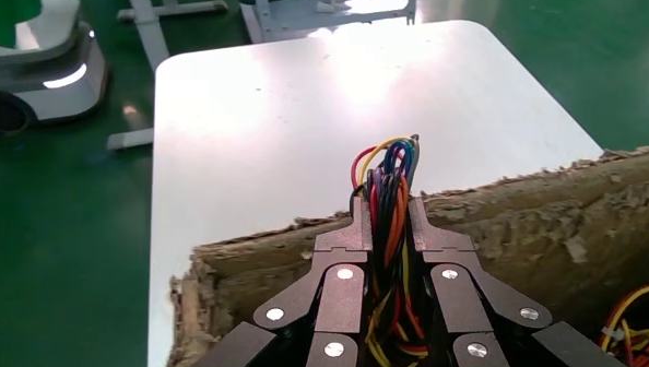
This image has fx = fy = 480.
### Can you tell how far the point at (645, 73) is from the camera?
around 1.88 m

### Give me the range from the camera to the point at (141, 28).
around 1.40 m

### So how far is the point at (637, 127) from the point at (1, 250)?
around 2.14 m

### How far is the point at (1, 250) from where the picture was taken?
around 1.47 m

